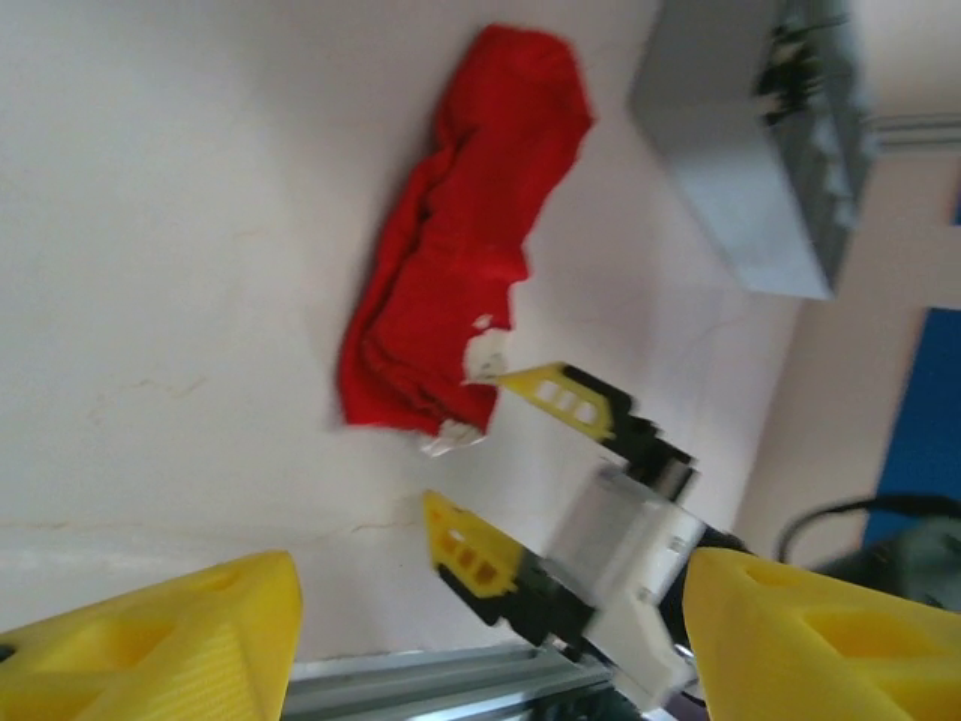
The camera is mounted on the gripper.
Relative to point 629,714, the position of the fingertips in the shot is higher.
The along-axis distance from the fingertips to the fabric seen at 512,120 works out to 23 centimeters.
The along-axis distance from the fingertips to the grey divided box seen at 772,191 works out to 35 centimeters.
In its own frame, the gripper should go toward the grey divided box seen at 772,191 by 20 centimeters right and 0 centimeters up.
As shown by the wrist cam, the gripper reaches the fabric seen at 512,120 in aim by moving up.
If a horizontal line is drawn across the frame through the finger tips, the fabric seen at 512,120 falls above it.
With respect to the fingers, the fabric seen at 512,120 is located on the right.
